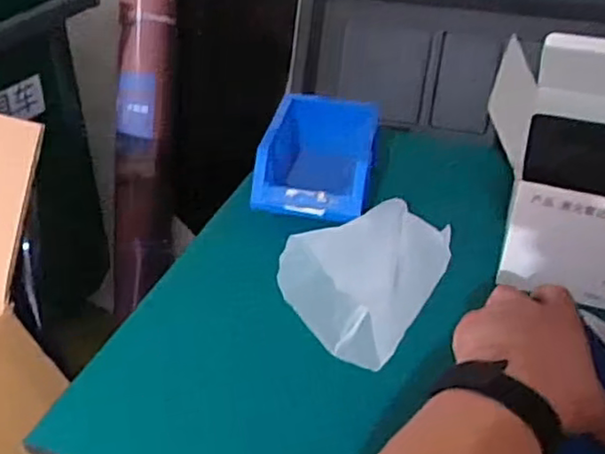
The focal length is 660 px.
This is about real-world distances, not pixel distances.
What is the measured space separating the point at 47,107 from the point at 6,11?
0.691 feet

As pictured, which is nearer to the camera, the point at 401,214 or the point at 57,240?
the point at 401,214

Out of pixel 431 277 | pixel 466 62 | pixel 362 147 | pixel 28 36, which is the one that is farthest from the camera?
pixel 28 36

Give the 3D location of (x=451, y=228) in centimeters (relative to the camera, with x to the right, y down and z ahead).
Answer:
(15.1, 0.1, 67.1)

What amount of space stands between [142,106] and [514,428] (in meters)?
1.13

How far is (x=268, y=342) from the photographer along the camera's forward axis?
1.997 feet

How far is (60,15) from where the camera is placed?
114.6cm

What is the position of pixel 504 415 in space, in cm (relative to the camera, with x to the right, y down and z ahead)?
(10.1, 9.5, 33.1)

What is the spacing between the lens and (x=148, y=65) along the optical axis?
4.339 ft

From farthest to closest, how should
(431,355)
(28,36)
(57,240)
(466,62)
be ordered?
(57,240) > (28,36) > (466,62) > (431,355)

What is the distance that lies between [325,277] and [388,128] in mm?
554

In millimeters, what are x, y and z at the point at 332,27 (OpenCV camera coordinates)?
(50, -334, 1103)

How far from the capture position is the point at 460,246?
0.66m

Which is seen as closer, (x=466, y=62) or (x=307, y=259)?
(x=307, y=259)

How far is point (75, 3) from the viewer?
1.15 m

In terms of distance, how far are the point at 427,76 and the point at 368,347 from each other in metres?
0.59

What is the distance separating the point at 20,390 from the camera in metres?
0.65

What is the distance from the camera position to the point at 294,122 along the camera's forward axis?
778 mm

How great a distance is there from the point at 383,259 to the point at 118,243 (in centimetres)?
88.7

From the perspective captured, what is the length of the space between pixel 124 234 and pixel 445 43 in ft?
2.49

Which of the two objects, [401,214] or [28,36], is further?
[28,36]

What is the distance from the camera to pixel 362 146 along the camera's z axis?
2.318 feet

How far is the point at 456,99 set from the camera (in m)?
1.00
